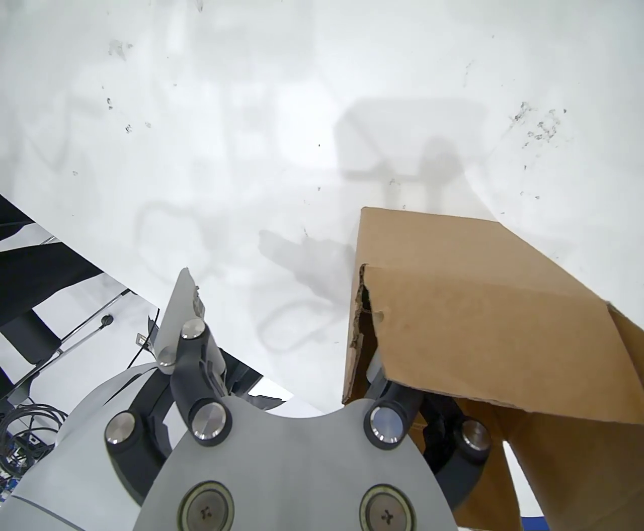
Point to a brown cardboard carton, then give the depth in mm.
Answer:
[453,302], 66 mm

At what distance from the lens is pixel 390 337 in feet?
0.206

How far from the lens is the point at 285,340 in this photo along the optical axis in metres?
0.218

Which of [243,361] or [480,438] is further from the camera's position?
[243,361]

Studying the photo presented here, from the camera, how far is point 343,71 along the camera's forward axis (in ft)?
0.395

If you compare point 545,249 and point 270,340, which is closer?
point 545,249

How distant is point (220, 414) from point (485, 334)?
2.79 inches

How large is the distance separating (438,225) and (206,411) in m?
0.119

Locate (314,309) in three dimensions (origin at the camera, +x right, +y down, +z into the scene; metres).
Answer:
(0.006, 0.039, 0.195)

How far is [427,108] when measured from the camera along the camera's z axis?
11.8cm

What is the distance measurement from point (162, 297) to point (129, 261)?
4.4 cm

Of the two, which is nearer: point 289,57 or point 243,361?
point 289,57

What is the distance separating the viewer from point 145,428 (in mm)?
70

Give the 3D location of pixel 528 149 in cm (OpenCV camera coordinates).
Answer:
(11.5, -5.8, 11.4)

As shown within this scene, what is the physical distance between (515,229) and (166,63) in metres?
0.228

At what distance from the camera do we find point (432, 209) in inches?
5.52

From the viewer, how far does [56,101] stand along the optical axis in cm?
16.7

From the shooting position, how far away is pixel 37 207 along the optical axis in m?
0.223
